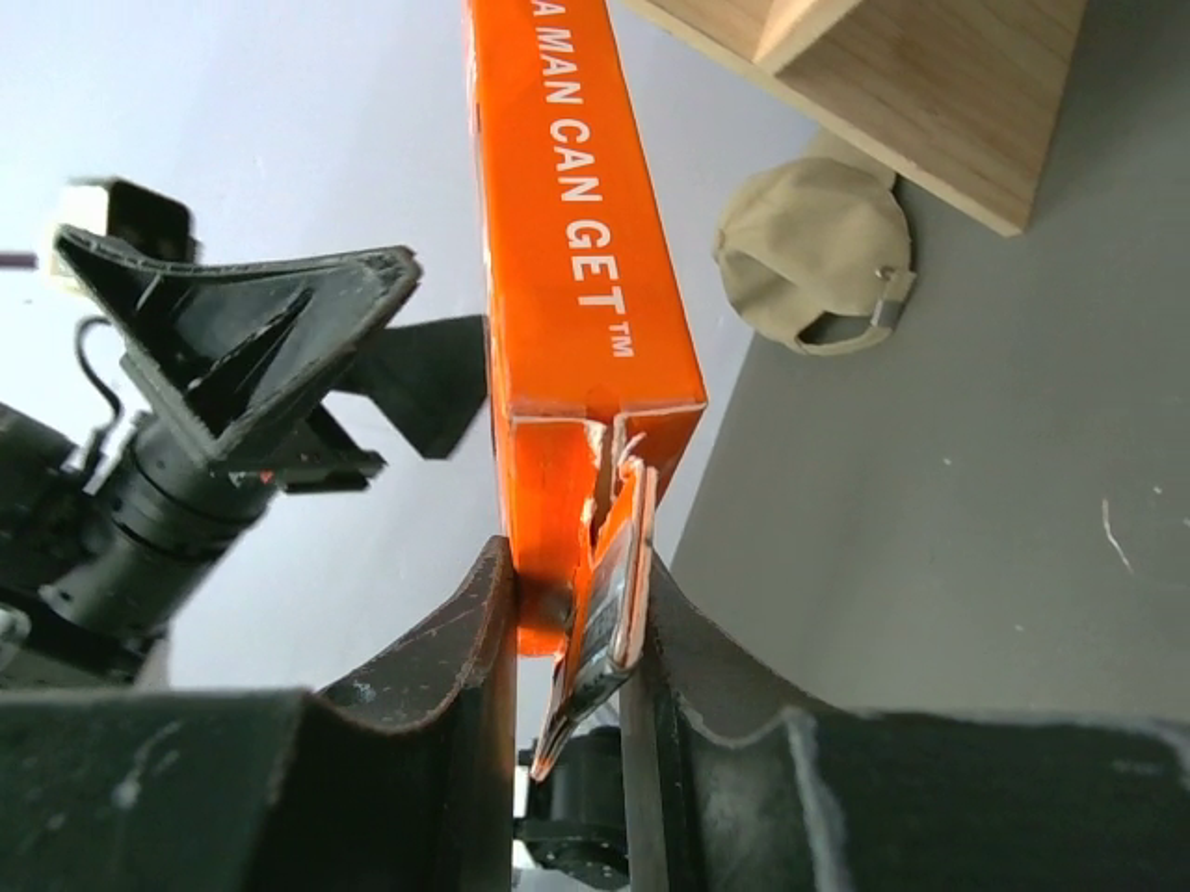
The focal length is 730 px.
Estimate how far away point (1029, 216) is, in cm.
46.4
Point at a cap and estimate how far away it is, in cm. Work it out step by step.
Pixel: (811, 249)
Edges: (730, 201), (910, 291)
Size in the image = √((910 − 730)² + (291 − 201)²) = 201 px
Physical size ≈ 16.0 cm
Distance = focal length × physical size ÷ size in the image = 730 × 16.0 ÷ 201 = 58.1 cm
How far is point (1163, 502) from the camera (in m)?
0.330
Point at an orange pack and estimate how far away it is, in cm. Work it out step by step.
Pixel: (597, 381)
Edges: (491, 329), (682, 314)
Size in the image = √((682 − 491)² + (329 − 314)²) = 192 px
Physical size ≈ 2.5 cm
Distance = focal length × physical size ÷ size in the image = 730 × 2.5 ÷ 192 = 9.5 cm
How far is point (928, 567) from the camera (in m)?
0.441
